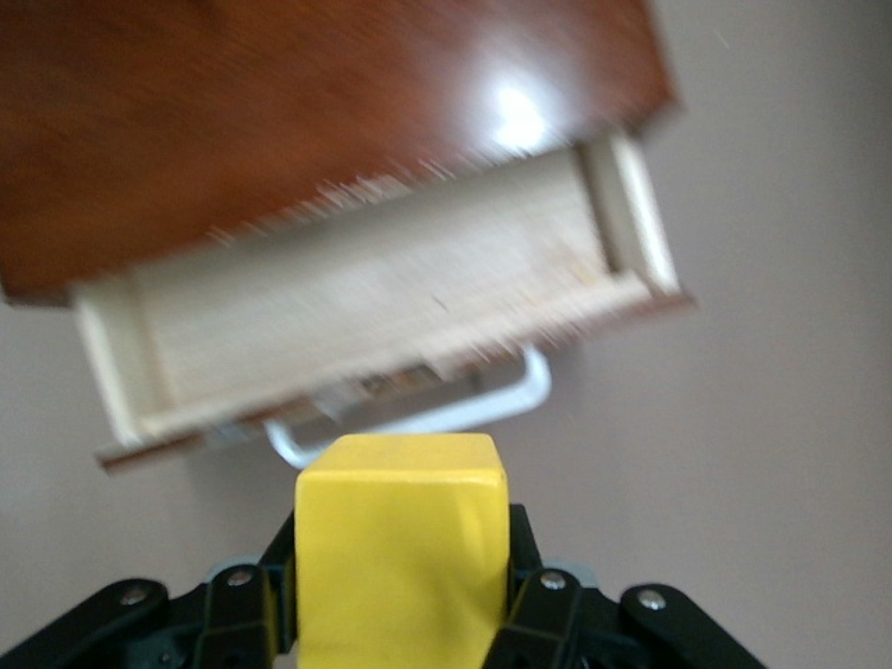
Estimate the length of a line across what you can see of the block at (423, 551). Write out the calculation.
Physical span: about 4.9 cm
Edges: (297, 551), (508, 551)
Apparent span = 508 - 297 = 211 px
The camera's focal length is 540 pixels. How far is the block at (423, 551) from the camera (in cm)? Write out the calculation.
Distance from the camera = focal length * physical span / apparent span = 540 * 4.9 / 211 = 12.5 cm
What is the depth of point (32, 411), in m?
0.47
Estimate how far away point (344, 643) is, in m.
0.13
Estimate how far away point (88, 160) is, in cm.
26.2
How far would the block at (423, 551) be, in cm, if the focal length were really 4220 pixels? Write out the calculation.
Distance from the camera = focal length * physical span / apparent span = 4220 * 4.9 / 211 = 98.0 cm
